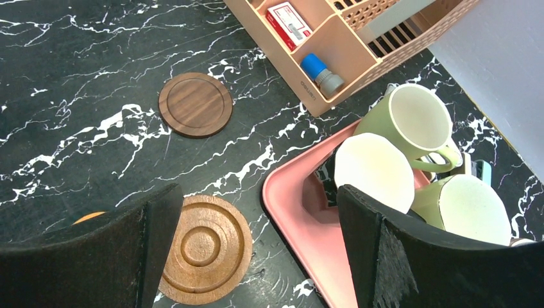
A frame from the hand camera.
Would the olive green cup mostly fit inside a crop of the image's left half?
No.
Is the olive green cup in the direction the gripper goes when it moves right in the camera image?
Yes.
